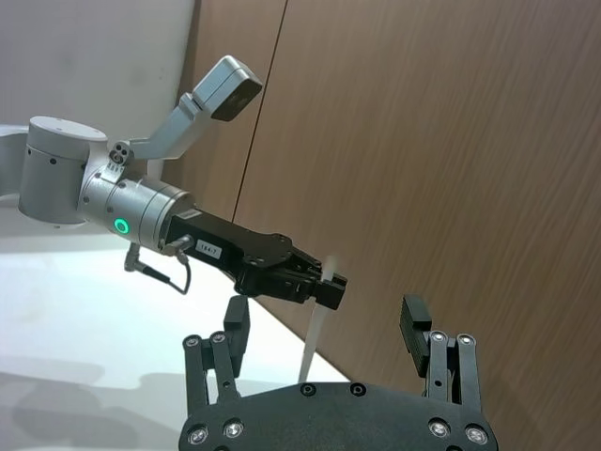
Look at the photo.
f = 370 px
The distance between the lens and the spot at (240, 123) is 76.9 cm.
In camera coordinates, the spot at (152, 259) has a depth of 77.1 cm.
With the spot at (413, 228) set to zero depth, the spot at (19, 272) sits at 10.7 cm.
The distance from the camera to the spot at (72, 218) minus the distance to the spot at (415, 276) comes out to -18.8 cm.
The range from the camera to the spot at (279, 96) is 68.5 cm.
